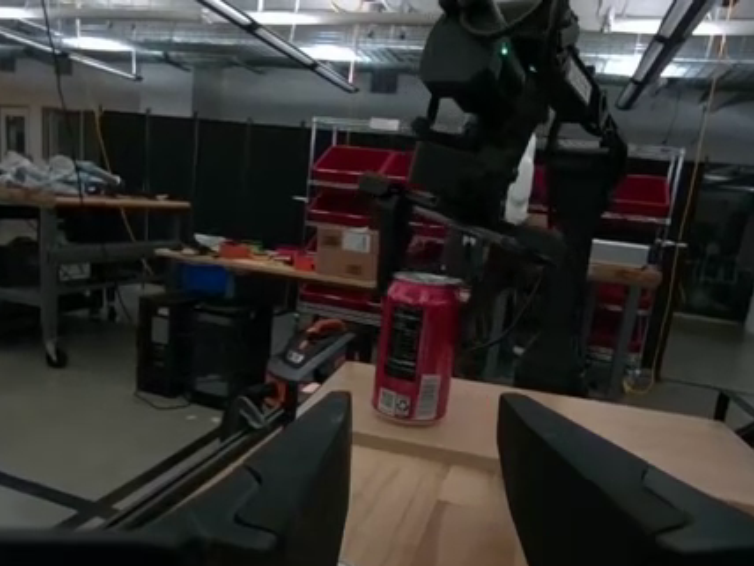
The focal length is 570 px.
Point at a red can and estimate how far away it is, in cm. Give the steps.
Position in the image: (421, 298)
Edge pixels: (409, 424), (424, 273)
Apparent size = sqrt((424 - 409)^2 + (424 - 273)^2) = 152 px
True size ≈ 12.7 cm
Distance = focal length * true size / apparent size = 570 * 12.7 / 152 = 47.6 cm
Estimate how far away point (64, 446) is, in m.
2.419
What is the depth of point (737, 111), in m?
4.629
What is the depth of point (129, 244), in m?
3.726
